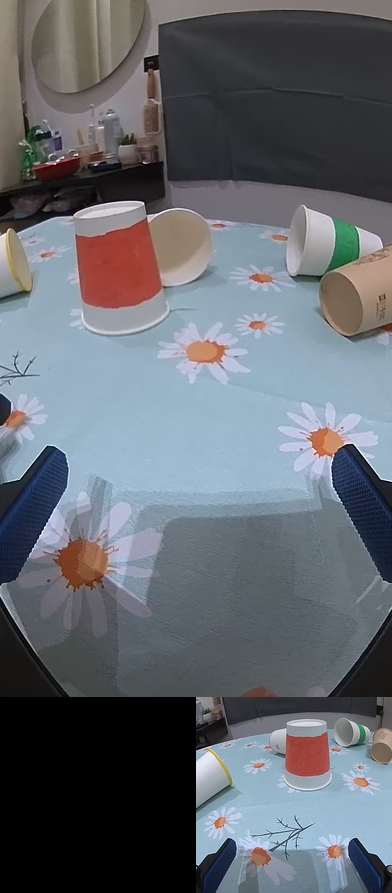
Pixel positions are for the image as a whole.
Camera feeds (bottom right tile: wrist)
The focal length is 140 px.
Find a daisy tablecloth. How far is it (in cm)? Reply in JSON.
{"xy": [292, 811], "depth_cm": 17.0}
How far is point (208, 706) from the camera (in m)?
0.707
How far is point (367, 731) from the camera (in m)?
0.301
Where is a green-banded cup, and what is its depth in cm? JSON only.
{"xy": [352, 732], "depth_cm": 29.3}
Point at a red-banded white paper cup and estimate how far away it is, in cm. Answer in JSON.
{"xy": [307, 758], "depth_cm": 17.1}
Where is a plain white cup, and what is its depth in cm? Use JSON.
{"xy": [278, 741], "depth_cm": 26.1}
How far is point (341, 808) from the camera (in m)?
0.168
